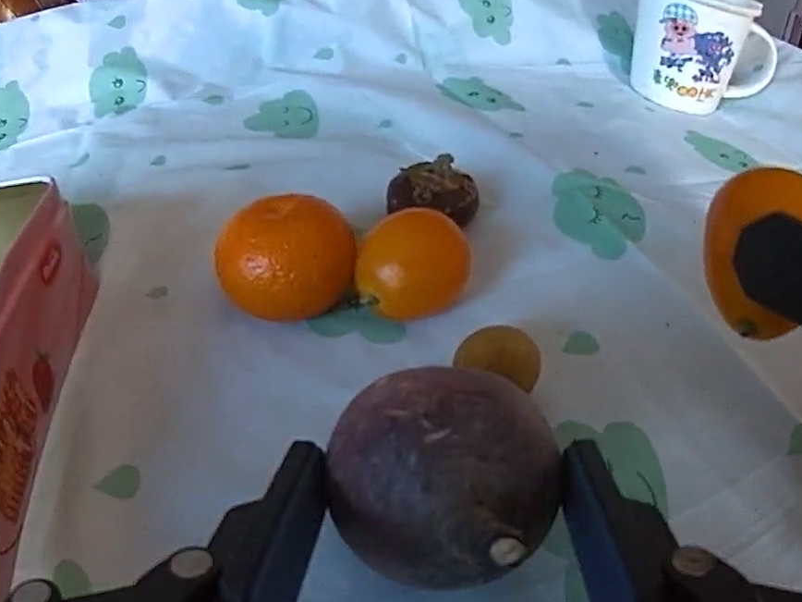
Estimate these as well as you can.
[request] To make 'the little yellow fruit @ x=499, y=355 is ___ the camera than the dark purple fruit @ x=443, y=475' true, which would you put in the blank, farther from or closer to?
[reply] farther from
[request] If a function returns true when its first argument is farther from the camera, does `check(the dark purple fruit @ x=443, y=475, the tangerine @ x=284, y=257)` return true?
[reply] no
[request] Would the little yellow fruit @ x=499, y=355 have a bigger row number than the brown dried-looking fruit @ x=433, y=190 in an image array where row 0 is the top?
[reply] yes
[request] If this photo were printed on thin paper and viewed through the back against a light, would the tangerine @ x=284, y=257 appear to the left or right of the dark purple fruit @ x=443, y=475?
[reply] right
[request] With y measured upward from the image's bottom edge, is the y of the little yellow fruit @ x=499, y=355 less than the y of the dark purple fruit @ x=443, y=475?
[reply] no
